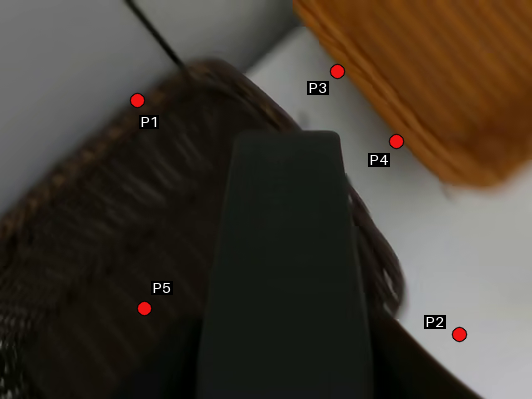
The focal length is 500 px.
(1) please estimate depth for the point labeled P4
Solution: Approximately 39.1 centimetres.
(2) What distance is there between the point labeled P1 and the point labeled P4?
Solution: Estimated: 20.0 centimetres.
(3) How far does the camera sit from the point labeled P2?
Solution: About 36.3 centimetres from the camera.
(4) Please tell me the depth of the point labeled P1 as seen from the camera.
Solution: About 38.0 centimetres from the camera.
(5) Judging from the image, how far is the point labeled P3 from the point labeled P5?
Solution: Just about 24.2 centimetres.
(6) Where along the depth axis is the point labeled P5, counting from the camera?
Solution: About 39.6 centimetres.
